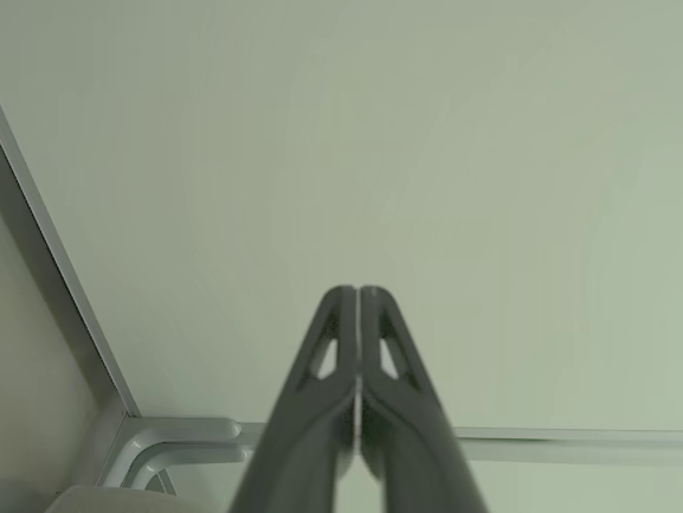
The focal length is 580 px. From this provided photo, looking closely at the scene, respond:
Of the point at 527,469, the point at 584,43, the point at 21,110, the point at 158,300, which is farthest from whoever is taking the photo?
the point at 527,469

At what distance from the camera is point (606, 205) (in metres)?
0.61

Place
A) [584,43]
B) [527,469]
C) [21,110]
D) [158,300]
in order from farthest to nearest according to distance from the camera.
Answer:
[527,469], [158,300], [21,110], [584,43]

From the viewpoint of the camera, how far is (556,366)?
30.25 inches

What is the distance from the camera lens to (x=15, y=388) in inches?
29.25

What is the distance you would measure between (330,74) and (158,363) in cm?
50.7

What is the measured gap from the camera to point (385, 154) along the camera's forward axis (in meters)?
0.61

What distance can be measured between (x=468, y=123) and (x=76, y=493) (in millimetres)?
602

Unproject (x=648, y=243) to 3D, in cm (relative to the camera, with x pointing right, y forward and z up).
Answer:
(34.2, 63.6, 1.5)

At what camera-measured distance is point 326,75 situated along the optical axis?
1.845 feet

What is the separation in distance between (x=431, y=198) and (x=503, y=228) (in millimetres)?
90

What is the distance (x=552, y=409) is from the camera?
2.700ft

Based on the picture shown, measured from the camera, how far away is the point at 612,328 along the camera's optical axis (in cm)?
71.9

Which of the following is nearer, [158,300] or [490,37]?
[490,37]

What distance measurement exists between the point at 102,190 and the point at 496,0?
0.47 metres

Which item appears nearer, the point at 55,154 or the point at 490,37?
the point at 490,37

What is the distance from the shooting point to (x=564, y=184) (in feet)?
1.99

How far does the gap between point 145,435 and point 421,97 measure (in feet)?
2.25

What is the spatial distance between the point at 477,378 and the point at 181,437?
47.8cm

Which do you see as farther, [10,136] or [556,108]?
[10,136]

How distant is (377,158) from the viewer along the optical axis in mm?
611

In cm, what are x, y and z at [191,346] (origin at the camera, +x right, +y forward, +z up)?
(-21.1, 81.3, -12.7)

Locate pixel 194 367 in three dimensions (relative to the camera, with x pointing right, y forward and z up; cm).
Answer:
(-21.3, 84.1, -16.3)
